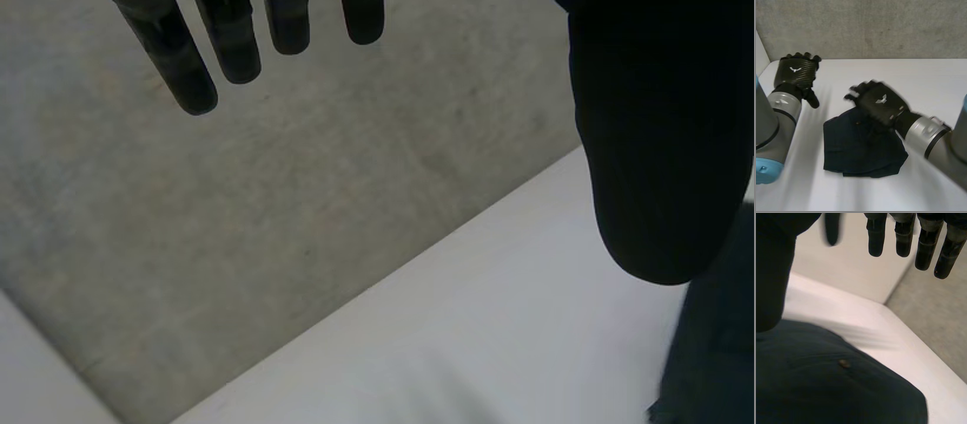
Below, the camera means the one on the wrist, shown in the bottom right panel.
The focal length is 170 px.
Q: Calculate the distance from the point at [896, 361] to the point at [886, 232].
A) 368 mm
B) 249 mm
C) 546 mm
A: C
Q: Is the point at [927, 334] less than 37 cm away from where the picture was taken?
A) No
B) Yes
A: A
